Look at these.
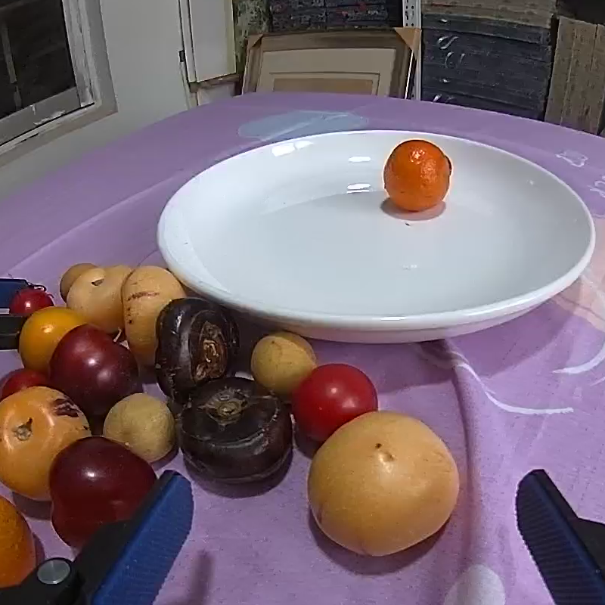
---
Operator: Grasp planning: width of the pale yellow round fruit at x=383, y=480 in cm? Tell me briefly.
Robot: Approximately 4.7cm.
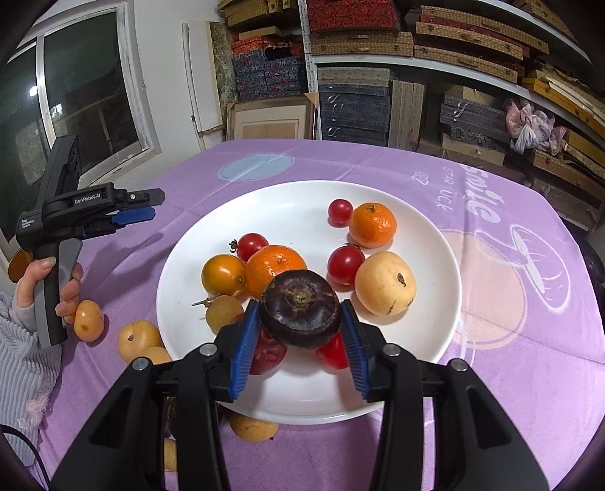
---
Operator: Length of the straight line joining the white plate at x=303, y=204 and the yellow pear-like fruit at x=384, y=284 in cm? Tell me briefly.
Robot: Straight line: 16.3cm.
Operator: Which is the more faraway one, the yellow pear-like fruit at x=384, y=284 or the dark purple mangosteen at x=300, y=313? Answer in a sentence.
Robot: The yellow pear-like fruit, it's more distant.
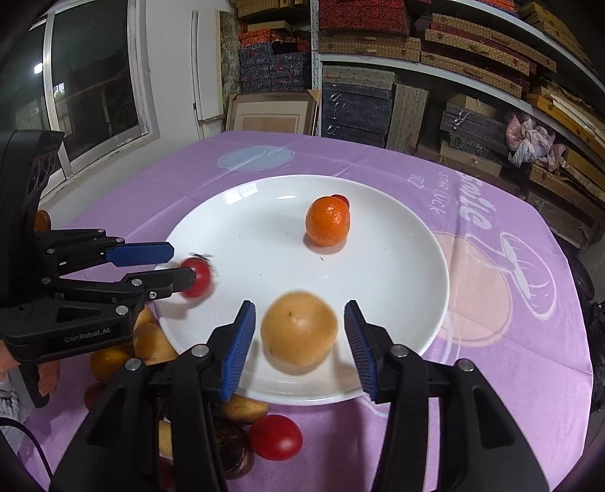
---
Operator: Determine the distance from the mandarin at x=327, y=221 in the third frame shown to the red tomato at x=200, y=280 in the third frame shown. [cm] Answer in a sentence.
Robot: My estimate is 12.0cm.
